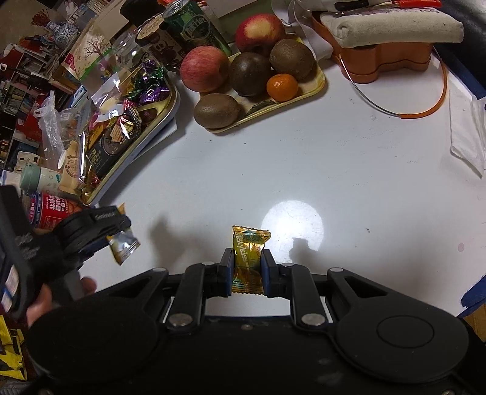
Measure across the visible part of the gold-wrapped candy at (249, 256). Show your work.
Physical size ≈ 4.1 cm
Endpoints: (248, 293), (251, 228)
Size in the image = √((251 − 248)² + (293 − 228)²) = 65 px
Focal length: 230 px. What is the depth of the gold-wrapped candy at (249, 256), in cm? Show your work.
Distance = focal length × physical size / size in the image = 230 × 4.1 / 65 = 14.5 cm
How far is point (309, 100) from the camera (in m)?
0.276
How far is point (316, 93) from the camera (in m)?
0.273
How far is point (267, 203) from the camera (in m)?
0.271
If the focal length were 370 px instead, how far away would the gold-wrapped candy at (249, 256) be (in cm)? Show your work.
Distance = focal length × physical size / size in the image = 370 × 4.1 / 65 = 23.3 cm
